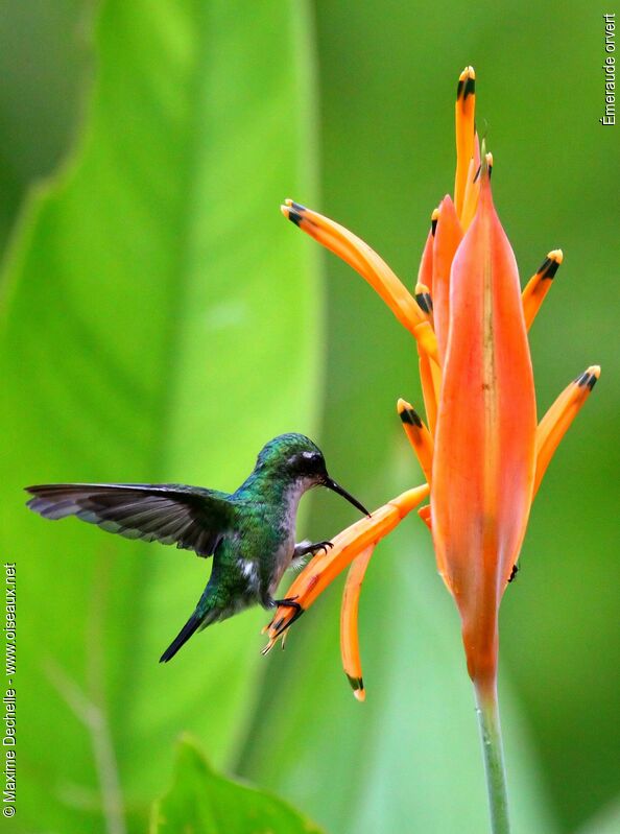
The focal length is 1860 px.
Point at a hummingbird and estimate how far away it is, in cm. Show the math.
Location: (214, 524)
Edge pixels: (29, 505), (367, 515)
Apparent size = √((367 − 29)² + (515 − 505)²) = 338 px
Actual size ≈ 6.7 cm
Depth = focal length × actual size / apparent size = 1860 × 6.7 / 338 = 36.9 cm
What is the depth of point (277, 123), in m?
0.43
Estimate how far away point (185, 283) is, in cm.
43.2
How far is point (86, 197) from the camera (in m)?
0.42
